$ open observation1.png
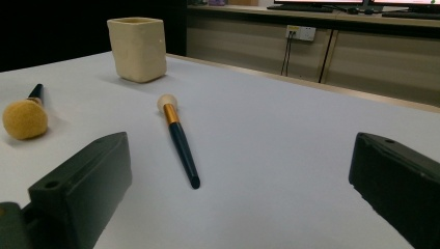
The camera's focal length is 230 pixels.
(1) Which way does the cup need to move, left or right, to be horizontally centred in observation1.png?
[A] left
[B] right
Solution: [B]
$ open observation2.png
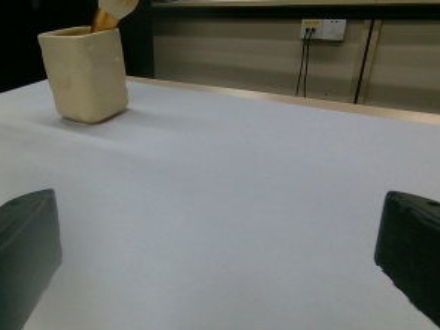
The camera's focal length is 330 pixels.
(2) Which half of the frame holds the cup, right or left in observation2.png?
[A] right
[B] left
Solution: [B]
